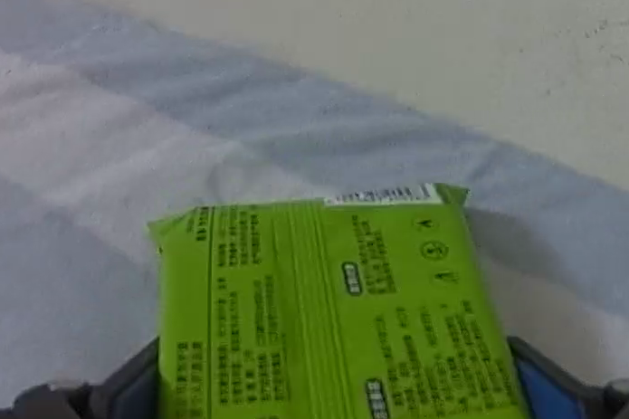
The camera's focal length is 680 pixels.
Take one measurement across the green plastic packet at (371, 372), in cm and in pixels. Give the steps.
Physical span ≈ 6.1 cm
Edge pixels: (160, 377), (513, 369)
Apparent span = √((513 − 160)² + (377 − 369)²) = 353 px
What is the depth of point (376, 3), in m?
0.217
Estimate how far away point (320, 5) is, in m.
0.231
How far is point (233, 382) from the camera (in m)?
0.110
